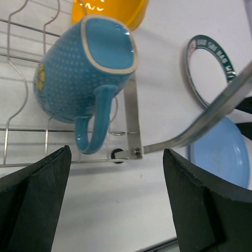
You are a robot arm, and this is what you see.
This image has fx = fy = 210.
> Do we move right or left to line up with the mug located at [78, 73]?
Left
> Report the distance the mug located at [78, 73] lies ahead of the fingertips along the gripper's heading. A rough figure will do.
About 0.05 meters
